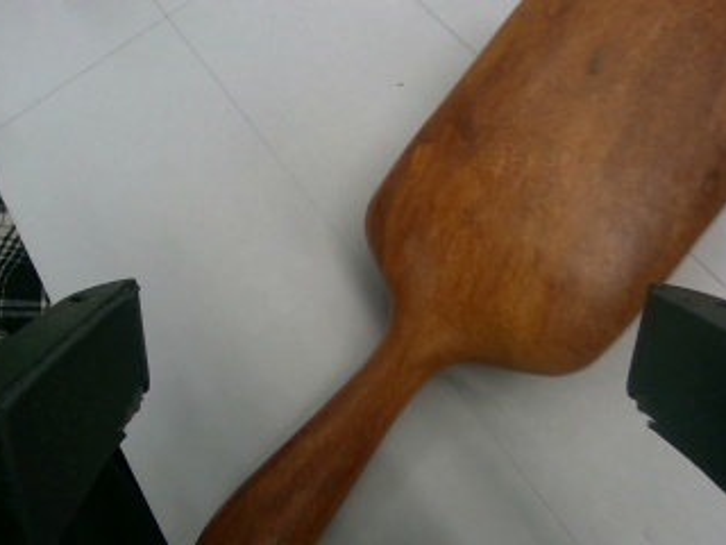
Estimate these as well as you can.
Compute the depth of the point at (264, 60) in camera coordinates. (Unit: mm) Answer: About 216 millimetres
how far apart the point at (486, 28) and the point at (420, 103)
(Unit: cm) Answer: About 4.5 centimetres
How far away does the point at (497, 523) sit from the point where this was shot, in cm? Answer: About 15.5 centimetres
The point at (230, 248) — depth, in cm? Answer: About 19.2 centimetres
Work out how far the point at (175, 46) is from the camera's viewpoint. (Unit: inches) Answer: About 8.8 inches
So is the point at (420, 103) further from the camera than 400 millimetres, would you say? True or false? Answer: False
